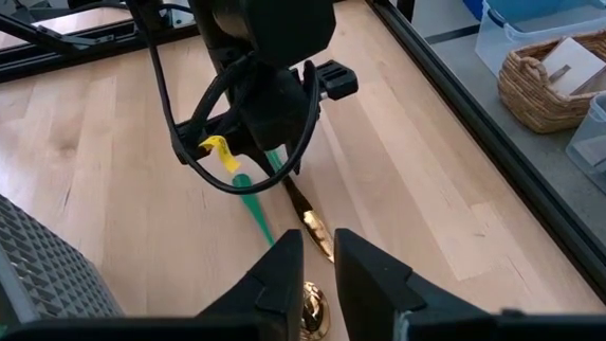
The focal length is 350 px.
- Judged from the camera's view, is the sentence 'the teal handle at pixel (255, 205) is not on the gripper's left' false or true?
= false
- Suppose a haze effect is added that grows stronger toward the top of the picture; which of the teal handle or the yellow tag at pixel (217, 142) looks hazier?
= the yellow tag
